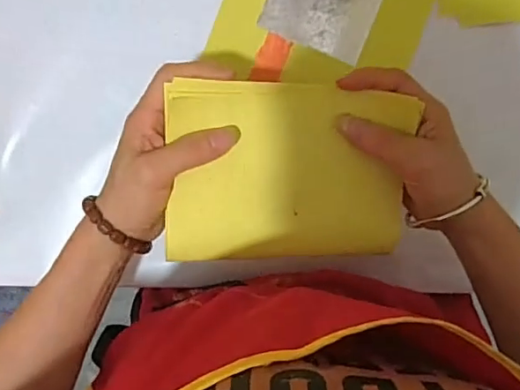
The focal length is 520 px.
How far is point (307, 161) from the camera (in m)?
0.326
